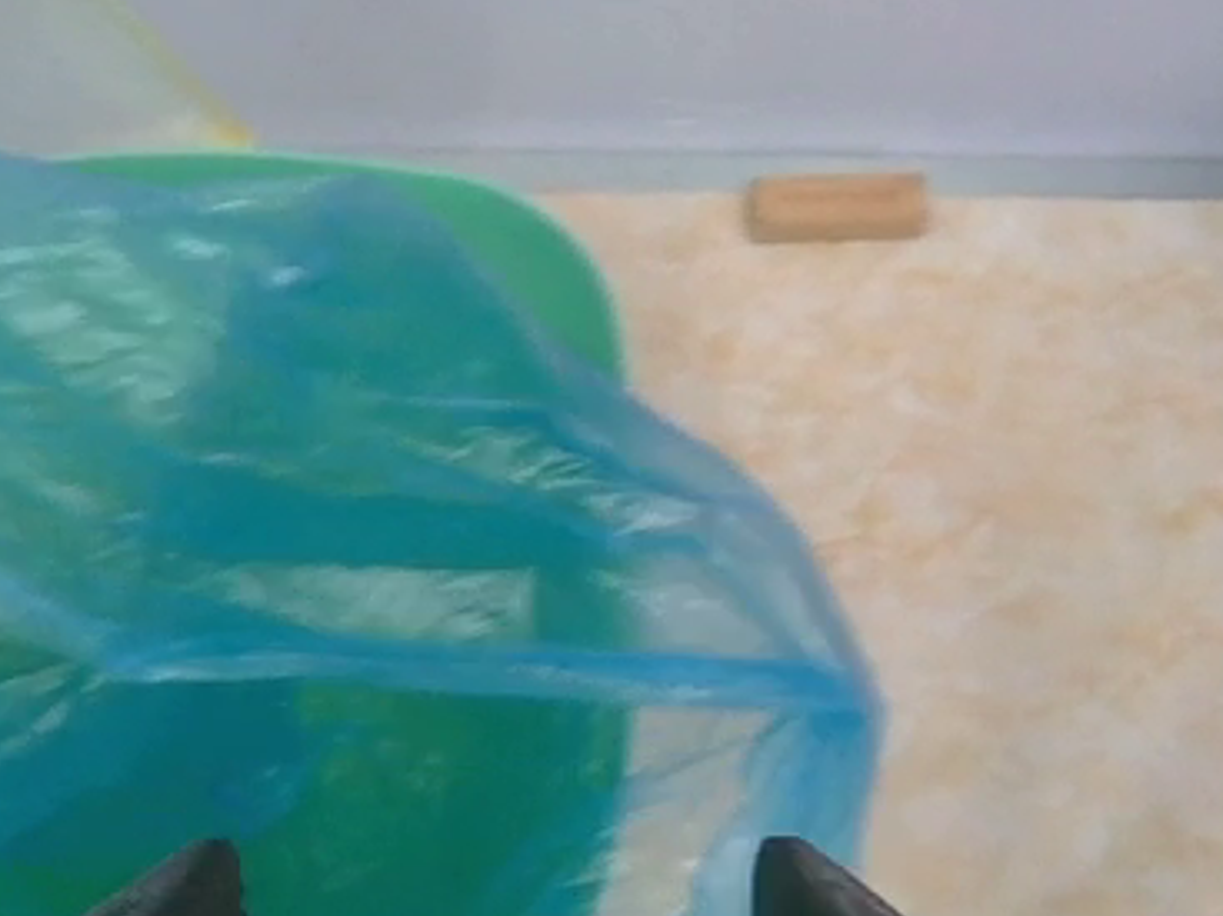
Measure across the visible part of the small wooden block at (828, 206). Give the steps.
Physical span ≈ 8.3 cm
Opposite edges: (741, 206), (931, 206)
Apparent span = 931 - 741 = 190 px
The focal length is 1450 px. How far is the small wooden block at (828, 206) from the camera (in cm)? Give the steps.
Distance from the camera = focal length × physical span / apparent span = 1450 × 8.3 / 190 = 63.3 cm
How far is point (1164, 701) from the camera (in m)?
0.565
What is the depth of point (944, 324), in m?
0.623
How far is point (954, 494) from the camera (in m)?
0.595
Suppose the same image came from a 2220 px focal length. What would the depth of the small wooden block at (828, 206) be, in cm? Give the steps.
Distance from the camera = focal length × physical span / apparent span = 2220 × 8.3 / 190 = 97.0 cm
